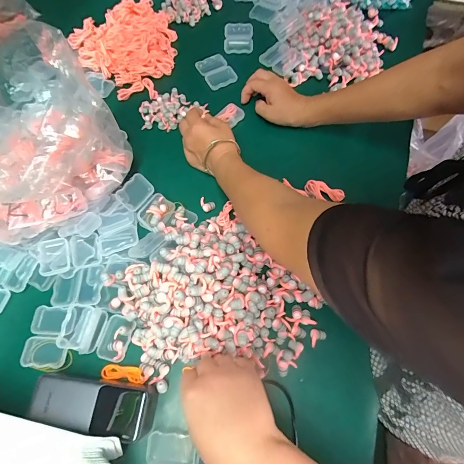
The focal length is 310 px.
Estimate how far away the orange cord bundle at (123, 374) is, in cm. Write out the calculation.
Edges: (100, 373), (146, 379)
Physical size ≈ 5.8 cm
Apparent size = √((146 - 100)² + (379 - 373)²) = 46 px
Distance from the camera = focal length · physical size / apparent size = 310 · 5.8 / 46 = 39.1 cm
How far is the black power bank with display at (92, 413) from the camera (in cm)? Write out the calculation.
Edges: (30, 401), (154, 417)
Physical size ≈ 14.4 cm
Apparent size = √((154 - 30)² + (417 - 401)²) = 125 px
Distance from the camera = focal length · physical size / apparent size = 310 · 14.4 / 125 = 35.7 cm
